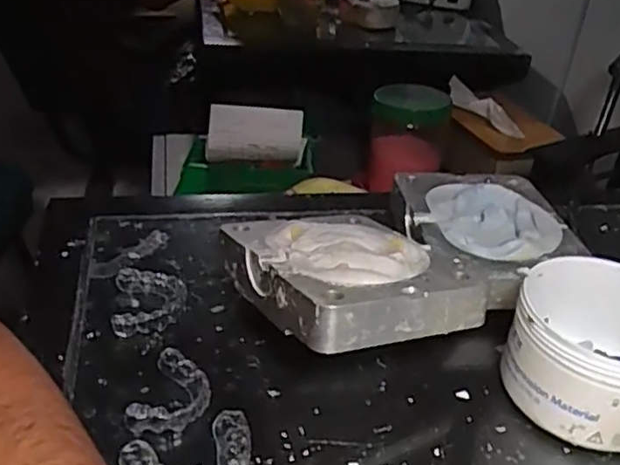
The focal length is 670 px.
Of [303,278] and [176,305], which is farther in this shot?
[176,305]

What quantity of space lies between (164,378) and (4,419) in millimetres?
117

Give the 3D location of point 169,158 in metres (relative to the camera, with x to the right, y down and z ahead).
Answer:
(-0.233, -0.123, 1.111)

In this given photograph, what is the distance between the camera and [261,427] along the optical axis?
337 mm

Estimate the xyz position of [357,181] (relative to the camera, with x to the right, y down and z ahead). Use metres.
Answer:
(0.065, -0.070, 0.921)

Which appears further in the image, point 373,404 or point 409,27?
point 409,27

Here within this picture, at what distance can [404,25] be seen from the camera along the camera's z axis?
46.63 inches

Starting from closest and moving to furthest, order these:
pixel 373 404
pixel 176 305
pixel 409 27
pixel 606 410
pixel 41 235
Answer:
pixel 606 410, pixel 373 404, pixel 176 305, pixel 409 27, pixel 41 235

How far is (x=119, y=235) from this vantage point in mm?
465

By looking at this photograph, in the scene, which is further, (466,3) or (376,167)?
(466,3)

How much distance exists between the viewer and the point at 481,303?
0.356 m

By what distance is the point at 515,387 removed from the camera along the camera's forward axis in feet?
1.174

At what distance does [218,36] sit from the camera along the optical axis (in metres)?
0.950

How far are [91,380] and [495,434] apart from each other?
8.45 inches

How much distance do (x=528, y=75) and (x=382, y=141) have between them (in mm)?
341

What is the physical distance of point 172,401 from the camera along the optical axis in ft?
1.125

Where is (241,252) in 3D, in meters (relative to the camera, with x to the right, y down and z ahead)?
(-0.040, 0.012, 0.388)

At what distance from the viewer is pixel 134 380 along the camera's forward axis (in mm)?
354

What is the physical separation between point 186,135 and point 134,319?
2.271 feet

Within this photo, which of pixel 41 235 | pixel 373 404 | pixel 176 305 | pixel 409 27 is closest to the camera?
pixel 373 404

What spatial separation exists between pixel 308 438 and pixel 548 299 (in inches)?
6.39

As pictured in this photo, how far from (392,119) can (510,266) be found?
0.444 m

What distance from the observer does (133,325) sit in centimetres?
38.8
